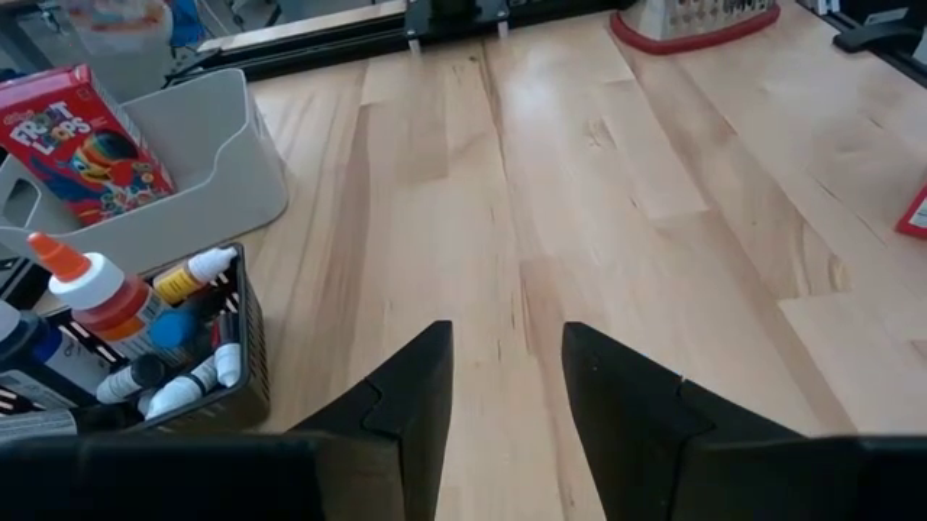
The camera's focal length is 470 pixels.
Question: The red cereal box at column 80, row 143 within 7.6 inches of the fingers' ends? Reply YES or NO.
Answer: NO

